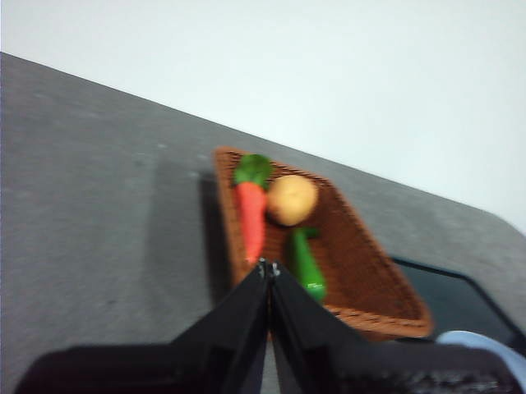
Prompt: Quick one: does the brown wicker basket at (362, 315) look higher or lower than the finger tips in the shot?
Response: Lower.

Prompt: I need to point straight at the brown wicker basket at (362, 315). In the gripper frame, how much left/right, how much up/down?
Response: 77 millimeters right, then 128 millimeters down.

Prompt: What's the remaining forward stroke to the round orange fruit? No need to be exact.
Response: 314 millimeters.

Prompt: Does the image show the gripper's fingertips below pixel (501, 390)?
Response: No.

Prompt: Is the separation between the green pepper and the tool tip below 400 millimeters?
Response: Yes.

